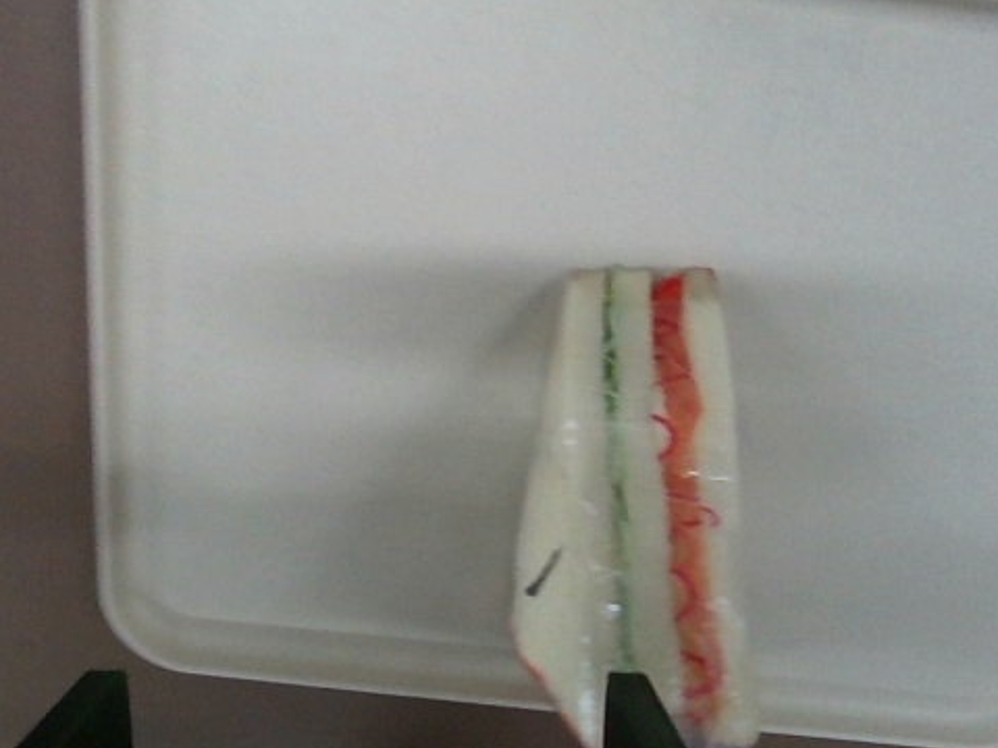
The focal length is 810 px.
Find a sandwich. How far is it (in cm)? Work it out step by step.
Location: (645, 516)
Edges: (518, 530), (739, 513)
Span in the image = sqrt((739 - 518)**2 + (530 - 513)**2) = 222 px
Physical span ~ 6.3 cm
Depth = focal length * physical span / span in the image = 810 * 6.3 / 222 = 23.0 cm
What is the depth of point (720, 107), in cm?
24.8
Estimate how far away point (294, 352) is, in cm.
27.8
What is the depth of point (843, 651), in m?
0.32
